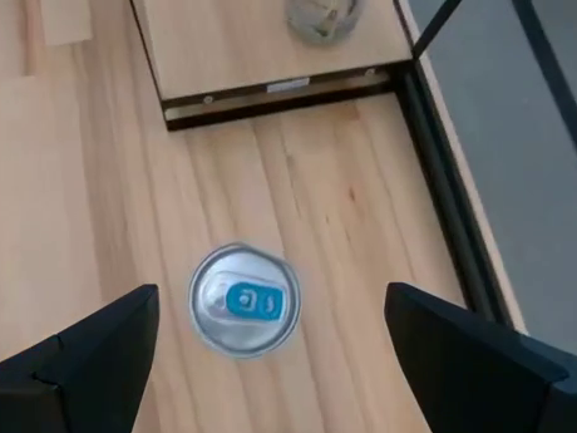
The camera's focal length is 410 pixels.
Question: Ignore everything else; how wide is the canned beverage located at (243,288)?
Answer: About 5.1 cm.

